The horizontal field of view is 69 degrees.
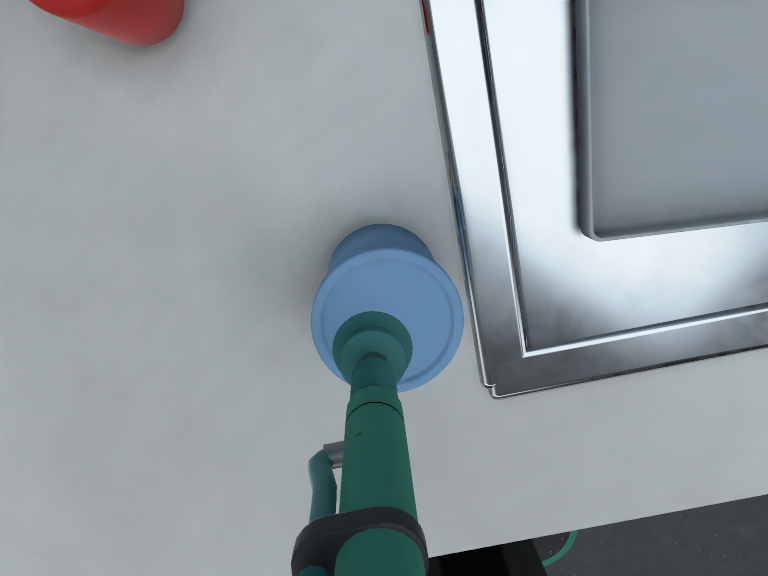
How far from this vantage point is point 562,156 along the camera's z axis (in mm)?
369

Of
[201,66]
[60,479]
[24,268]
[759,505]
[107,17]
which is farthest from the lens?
[759,505]

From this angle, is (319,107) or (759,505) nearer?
(319,107)

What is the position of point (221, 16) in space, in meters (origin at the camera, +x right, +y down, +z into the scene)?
(-0.099, -0.166, 0.342)

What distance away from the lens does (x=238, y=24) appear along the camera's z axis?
0.344 m

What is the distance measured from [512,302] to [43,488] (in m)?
0.375

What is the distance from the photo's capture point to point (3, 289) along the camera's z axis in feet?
1.252

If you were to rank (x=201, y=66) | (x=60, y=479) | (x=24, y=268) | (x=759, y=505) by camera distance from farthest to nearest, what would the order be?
(x=759, y=505), (x=60, y=479), (x=24, y=268), (x=201, y=66)

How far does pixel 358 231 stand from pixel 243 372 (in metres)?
0.134

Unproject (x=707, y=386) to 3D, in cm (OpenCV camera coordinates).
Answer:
(24.2, 7.4, 41.9)

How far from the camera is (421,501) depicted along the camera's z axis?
436mm

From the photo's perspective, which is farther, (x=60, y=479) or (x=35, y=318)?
(x=60, y=479)

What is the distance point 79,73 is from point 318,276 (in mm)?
195

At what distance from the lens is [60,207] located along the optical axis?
369 millimetres

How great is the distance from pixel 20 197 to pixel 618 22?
39.8cm

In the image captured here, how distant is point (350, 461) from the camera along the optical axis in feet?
0.456

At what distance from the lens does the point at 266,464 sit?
423 mm

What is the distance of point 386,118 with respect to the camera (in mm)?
361

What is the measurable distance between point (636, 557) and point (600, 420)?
4.653 ft

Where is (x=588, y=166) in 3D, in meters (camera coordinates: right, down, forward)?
(0.129, -0.077, 0.354)

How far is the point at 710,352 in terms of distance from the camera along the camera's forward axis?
40.6cm

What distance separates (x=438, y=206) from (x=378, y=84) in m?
0.087

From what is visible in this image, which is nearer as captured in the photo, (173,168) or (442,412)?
(173,168)
